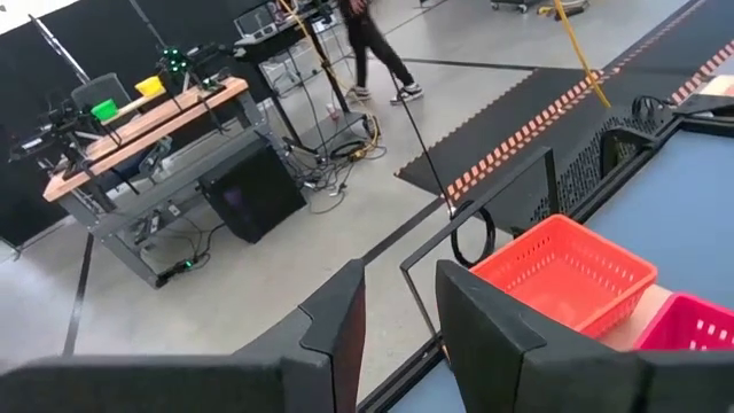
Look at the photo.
How far in the gripper's pointing direction does the red basket seen at 692,325 lie beyond the fingertips? [millimeters]
Answer: 146 mm
how far ahead of the gripper tips is the orange basket seen at 575,275 along its axis
[millimeters]
Answer: 243 mm
The orange basket seen at 575,275, left or right of the fingertips, and how much? [millimeters]
Answer: right by 203 mm
Work out how much the end effector should move sideways and vertically to point at the red basket seen at 692,325. [millimeters]
Answer: right by 244 mm; down by 129 mm
